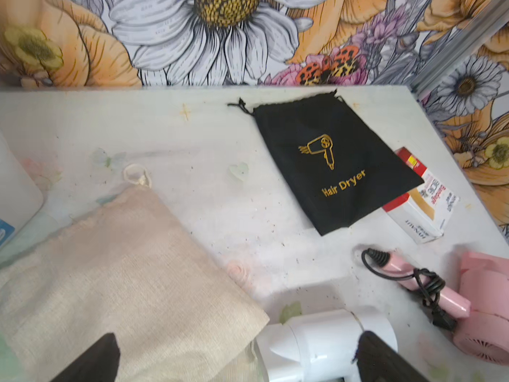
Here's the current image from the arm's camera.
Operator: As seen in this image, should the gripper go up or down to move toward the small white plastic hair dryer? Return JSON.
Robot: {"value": "down"}
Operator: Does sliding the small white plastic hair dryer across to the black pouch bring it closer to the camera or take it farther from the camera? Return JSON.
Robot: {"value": "farther"}
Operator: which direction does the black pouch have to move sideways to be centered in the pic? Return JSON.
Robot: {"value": "left"}
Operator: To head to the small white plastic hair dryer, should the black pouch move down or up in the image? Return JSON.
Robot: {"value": "down"}
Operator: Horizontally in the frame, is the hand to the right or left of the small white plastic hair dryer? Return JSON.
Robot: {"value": "left"}
